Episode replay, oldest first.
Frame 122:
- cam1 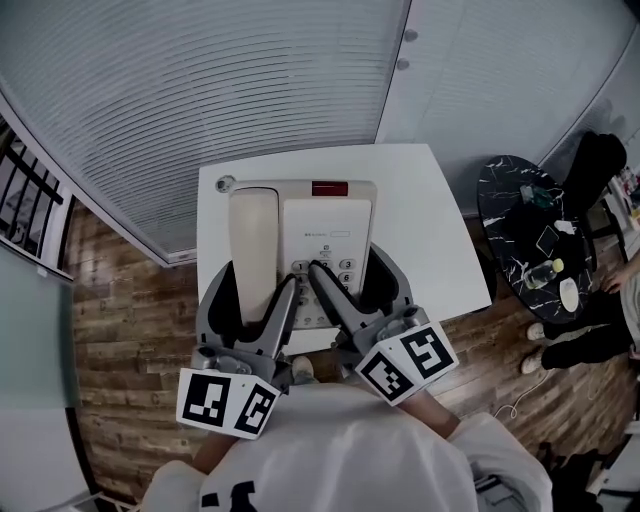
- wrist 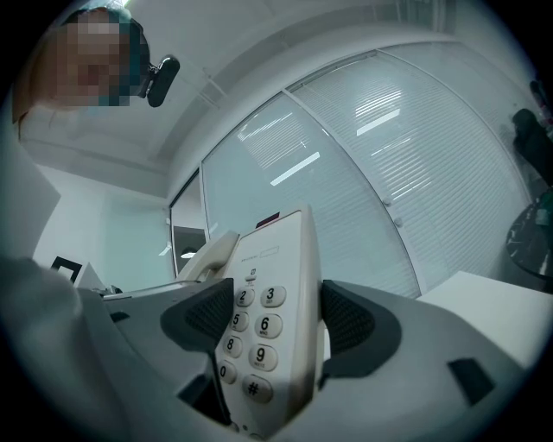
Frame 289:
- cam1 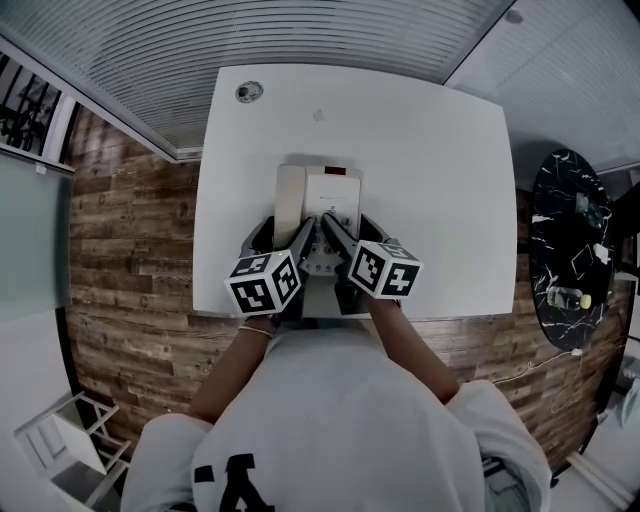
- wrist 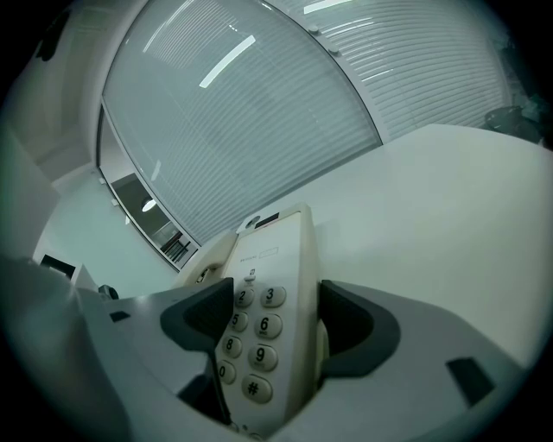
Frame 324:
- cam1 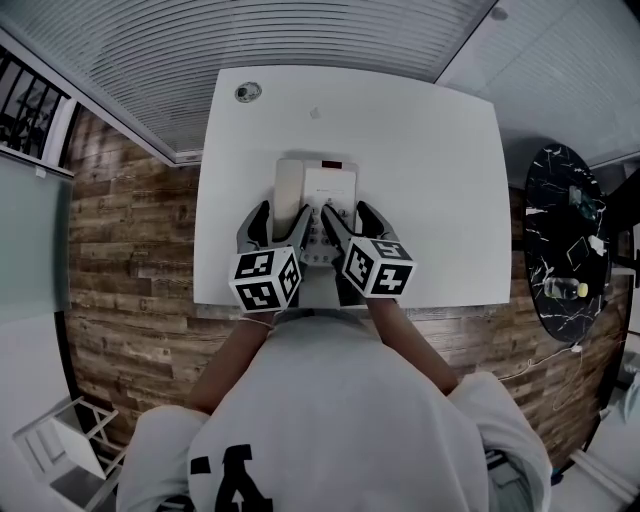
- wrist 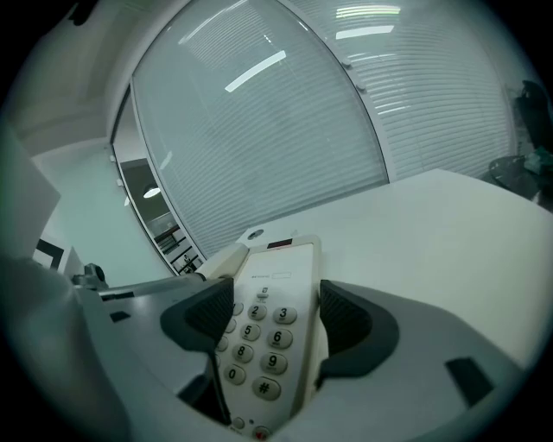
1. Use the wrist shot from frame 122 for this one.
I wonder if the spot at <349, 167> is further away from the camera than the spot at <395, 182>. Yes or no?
Yes
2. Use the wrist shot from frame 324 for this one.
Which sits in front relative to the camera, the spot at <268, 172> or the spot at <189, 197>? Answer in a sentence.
The spot at <268, 172> is closer to the camera.
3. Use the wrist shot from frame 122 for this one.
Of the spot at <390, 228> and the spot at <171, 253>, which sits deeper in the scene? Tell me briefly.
Looks like the spot at <171, 253>.
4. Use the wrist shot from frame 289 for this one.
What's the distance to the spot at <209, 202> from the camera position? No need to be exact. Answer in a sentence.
The spot at <209, 202> sits about 58 cm away.
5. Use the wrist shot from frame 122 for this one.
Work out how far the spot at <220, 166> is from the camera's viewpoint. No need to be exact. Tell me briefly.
About 101 cm from the camera.
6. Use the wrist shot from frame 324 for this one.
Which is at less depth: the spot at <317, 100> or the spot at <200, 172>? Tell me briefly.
the spot at <317, 100>
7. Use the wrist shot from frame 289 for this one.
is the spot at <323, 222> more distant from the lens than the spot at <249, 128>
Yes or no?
No
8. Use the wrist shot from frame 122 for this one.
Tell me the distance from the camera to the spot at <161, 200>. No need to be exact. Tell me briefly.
About 142 cm.
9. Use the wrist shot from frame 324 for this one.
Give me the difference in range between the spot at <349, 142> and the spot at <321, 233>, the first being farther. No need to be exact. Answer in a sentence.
It's 5 cm deeper.
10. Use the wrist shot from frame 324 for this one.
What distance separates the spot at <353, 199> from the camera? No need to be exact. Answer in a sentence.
It's 36 cm away.
